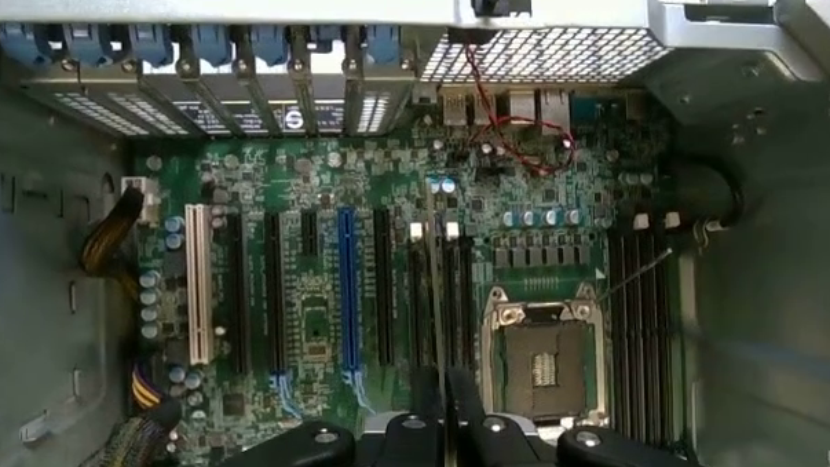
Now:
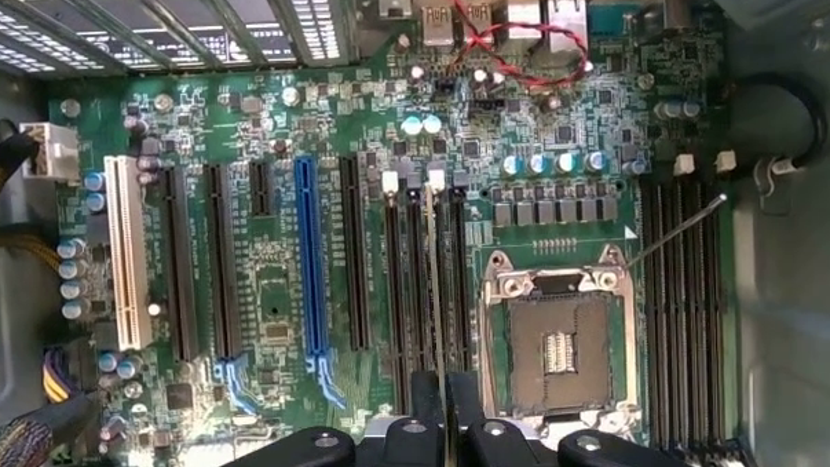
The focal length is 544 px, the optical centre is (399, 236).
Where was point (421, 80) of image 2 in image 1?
[440, 150]
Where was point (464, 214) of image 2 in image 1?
[471, 256]
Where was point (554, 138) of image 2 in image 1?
[541, 198]
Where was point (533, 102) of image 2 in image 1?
[525, 169]
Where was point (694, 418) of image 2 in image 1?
[649, 423]
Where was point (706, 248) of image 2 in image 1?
[658, 287]
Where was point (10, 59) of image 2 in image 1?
[119, 127]
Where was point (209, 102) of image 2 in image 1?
[269, 162]
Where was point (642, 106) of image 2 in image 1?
[609, 175]
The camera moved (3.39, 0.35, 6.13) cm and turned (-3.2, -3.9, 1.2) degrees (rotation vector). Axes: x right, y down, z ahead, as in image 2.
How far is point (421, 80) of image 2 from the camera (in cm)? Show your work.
Same point in image 1: (440, 150)
Lens distortion: small
With the camera's turn undone = (440, 150) rotated by (3.2, 3.9, -1.2) degrees = (476, 117)
Parallax in x = 476 - 421 = 55 px
Pixels from centre = 476 - 399 = 77 px
Depth = (focal length * move right - pixels from centre * move ahead) / parallax = (544 * 3.39 - 77 * 6.13) / 55 = (1844.16 - 472.01) / 55 = 1372.15 / 55 = 24.9 cm
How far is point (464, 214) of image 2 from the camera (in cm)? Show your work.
Same point in image 1: (471, 256)
Lens distortion: small
With the camera's turn undone = (471, 256) rotated by (3.2, 3.9, -1.2) degrees = (509, 224)
Parallax in x = 509 - 464 = 45 px
Pixels from centre = 509 - 399 = 110 px
Depth = (focal length * move right - pixels from centre * move ahead) / parallax = (544 * 3.39 - 110 * 6.13) / 45 = (1844.16 - 674.3) / 45 = 1169.86 / 45 = 26.0 cm
